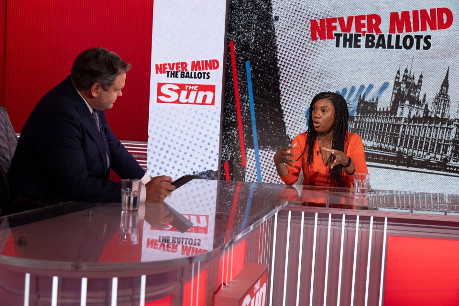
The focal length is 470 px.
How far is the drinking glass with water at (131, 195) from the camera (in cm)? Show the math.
Edges: (131, 179), (131, 211)
Real span: about 10.7 cm
Span in pixels = 211 - 179 = 32 px
Depth = focal length * real span / span in pixels = 470 * 10.7 / 32 = 157.2 cm
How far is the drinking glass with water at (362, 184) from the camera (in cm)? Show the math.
Edges: (362, 173), (362, 196)
Real span: about 11.7 cm
Span in pixels = 196 - 173 = 23 px
Depth = focal length * real span / span in pixels = 470 * 11.7 / 23 = 239.1 cm
